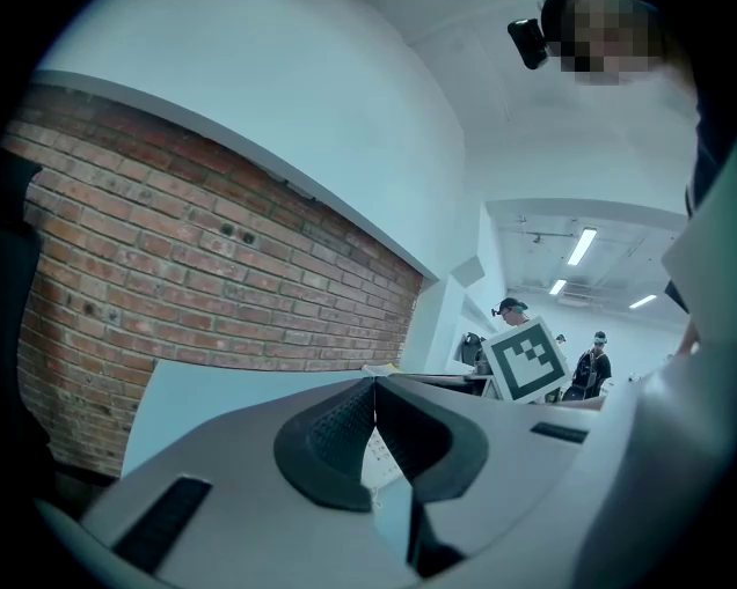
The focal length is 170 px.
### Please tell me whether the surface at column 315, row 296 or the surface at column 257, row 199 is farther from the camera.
surface at column 315, row 296

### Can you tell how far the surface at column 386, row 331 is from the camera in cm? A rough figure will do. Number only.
102

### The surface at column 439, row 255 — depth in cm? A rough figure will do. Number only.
106

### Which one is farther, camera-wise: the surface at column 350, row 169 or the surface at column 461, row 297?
surface at column 461, row 297

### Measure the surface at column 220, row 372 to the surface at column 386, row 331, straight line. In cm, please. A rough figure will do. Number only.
83

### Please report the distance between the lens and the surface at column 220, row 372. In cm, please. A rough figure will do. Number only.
44

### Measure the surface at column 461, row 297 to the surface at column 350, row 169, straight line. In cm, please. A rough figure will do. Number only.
123

